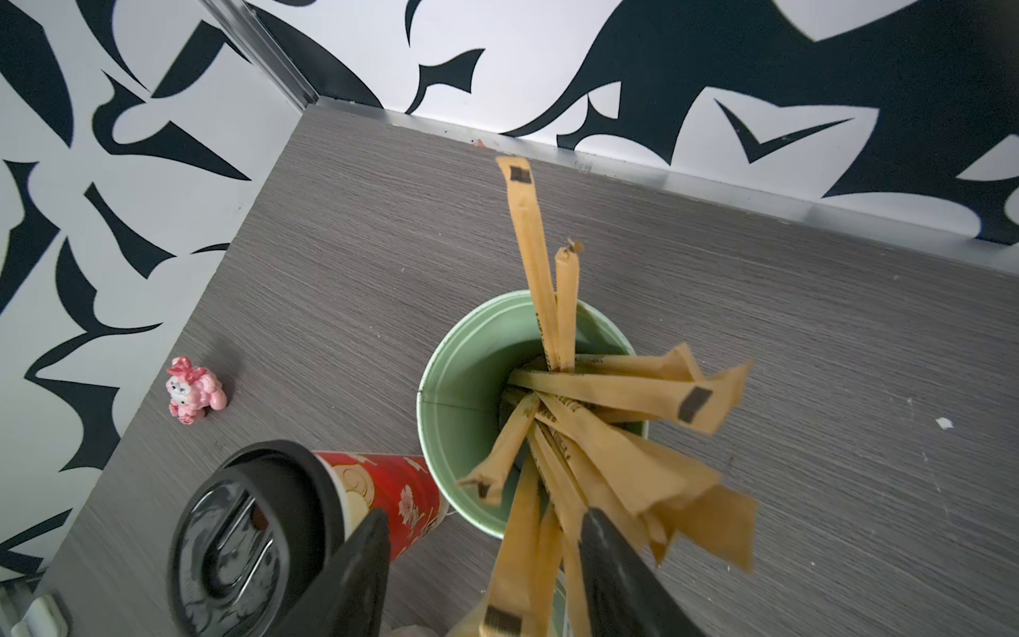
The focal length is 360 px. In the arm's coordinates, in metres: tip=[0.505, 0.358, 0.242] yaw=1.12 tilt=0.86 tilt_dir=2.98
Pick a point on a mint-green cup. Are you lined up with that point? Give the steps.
Mint-green cup: at (462, 396)
Spot straight below the gripper: (527, 506)
Gap right in the picture ≈ -0.048 m
Gap up in the picture ≈ 0.048 m
Picture right, in the arm's axes = (cos(yaw), sin(yaw)) = (cos(1.12), sin(1.12)) = (0.436, 0.900)
Picture up, in the arm's axes = (-sin(yaw), cos(yaw)) = (-0.900, 0.436)
Move = gap right × picture right + gap up × picture up = -0.048 × (0.436, 0.900) + 0.048 × (-0.900, 0.436) = (-0.064, -0.022) m
New position = tip + move = (0.505, 0.358) + (-0.064, -0.022) = (0.441, 0.336) m
Distance to move = √((-0.064)² + (-0.022)²) = 0.068 m
Lined up (within 0.02 m)? 0.068 ≥ 0.02, so no
